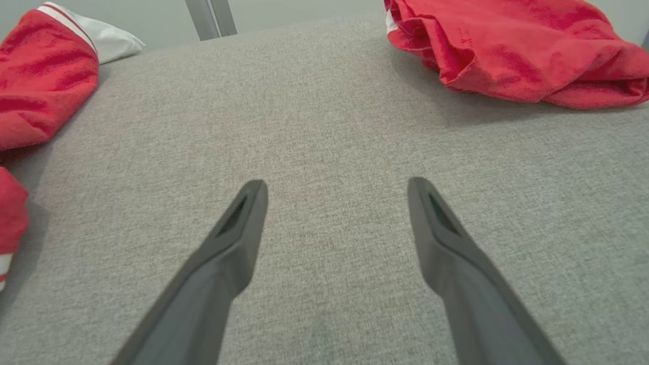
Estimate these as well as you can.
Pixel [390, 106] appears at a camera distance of 24cm.
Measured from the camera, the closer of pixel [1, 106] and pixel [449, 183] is pixel [449, 183].
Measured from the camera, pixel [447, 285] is 8cm away.
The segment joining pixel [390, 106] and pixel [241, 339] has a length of 17cm.
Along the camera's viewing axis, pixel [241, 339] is 15cm out.
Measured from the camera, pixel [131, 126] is 25cm away.
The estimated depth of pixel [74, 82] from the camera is 29cm.
